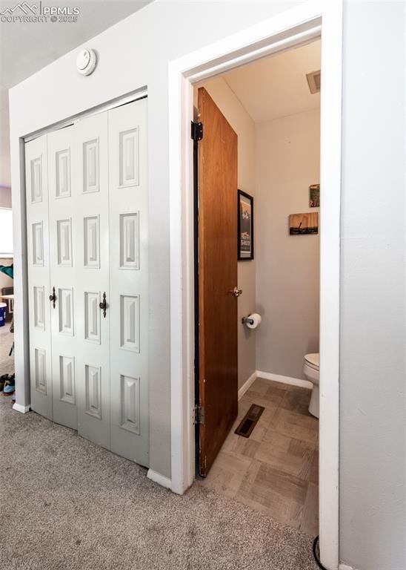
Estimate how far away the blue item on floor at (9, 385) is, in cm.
245.1
